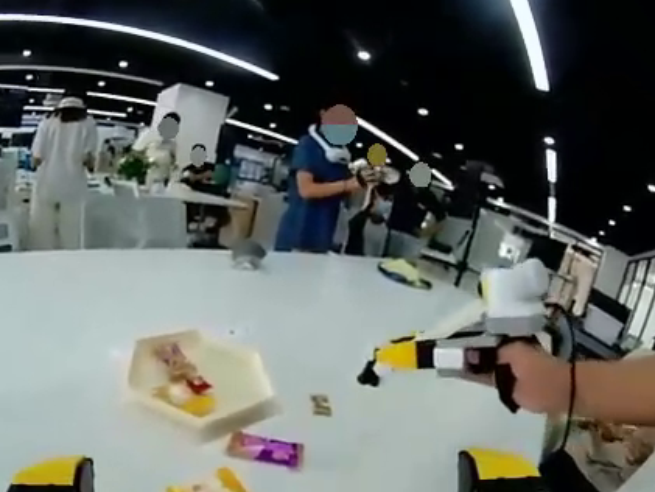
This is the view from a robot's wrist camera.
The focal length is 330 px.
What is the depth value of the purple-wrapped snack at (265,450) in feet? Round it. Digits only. 1
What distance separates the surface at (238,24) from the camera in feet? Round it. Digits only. 11
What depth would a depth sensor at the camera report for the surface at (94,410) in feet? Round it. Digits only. 1
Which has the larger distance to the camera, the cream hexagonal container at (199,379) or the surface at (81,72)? surface at (81,72)
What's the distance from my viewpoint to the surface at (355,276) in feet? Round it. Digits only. 5
